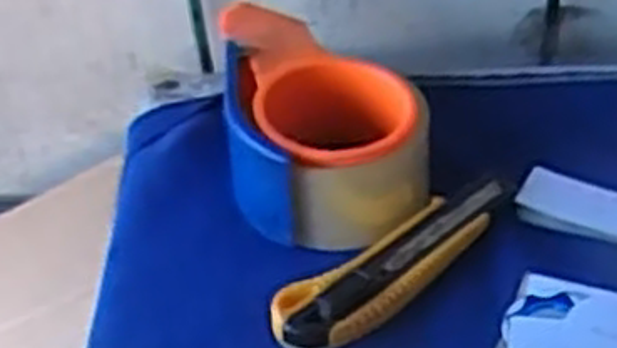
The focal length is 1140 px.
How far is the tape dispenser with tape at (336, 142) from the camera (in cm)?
60.3
